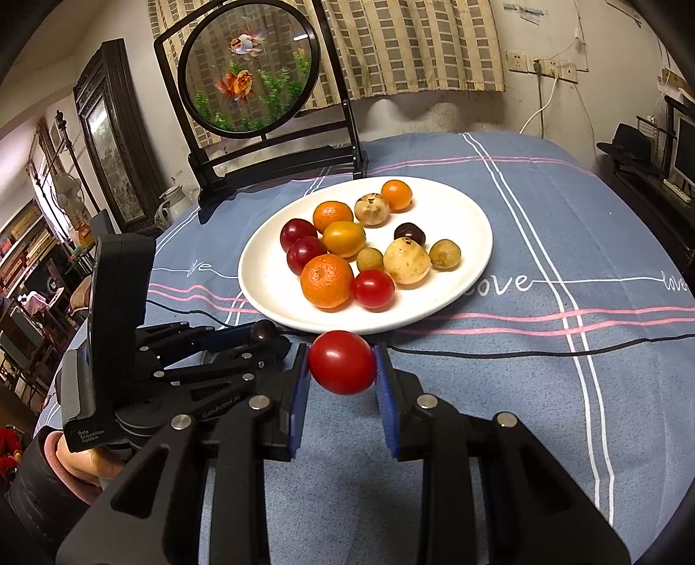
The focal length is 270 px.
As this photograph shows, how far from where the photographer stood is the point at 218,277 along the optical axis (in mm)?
315

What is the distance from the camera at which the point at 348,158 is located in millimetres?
448

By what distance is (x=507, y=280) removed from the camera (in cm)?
19.9

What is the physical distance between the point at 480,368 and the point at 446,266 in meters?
0.094

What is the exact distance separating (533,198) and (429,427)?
13.08 inches

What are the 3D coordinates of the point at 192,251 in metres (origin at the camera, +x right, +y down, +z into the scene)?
(-0.259, -0.054, 0.402)

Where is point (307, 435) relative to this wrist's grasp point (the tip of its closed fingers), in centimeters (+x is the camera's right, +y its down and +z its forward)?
(-2.5, 6.4, 2.6)

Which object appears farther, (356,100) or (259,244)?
(356,100)

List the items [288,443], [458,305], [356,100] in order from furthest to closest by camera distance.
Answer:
[356,100]
[458,305]
[288,443]

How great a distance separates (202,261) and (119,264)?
0.308 meters

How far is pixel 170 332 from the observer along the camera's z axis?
0.179 m

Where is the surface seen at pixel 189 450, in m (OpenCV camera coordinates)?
(-0.042, 0.045, 0.053)

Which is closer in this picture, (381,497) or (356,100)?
(381,497)

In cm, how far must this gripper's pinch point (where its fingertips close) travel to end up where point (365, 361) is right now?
2.4

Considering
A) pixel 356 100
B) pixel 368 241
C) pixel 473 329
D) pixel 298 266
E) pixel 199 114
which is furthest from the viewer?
pixel 356 100

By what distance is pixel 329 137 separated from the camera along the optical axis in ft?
3.383

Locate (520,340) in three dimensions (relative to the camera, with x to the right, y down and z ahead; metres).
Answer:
(0.126, 0.040, 0.158)

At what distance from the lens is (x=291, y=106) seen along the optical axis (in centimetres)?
39.4

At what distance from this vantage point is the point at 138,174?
3.555 ft

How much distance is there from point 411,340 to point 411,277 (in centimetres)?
5.0

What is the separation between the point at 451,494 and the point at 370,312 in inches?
6.79

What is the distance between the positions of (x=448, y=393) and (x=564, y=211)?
0.273m

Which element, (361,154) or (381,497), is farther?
(361,154)

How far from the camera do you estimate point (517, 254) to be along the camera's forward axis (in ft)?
0.708

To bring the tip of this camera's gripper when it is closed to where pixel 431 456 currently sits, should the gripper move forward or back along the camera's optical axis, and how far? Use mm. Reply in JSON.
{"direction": "back", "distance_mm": 75}

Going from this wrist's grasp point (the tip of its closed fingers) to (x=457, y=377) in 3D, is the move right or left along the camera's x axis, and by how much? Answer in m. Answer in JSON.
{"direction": "right", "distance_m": 0.073}

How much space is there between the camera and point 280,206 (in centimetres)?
42.5
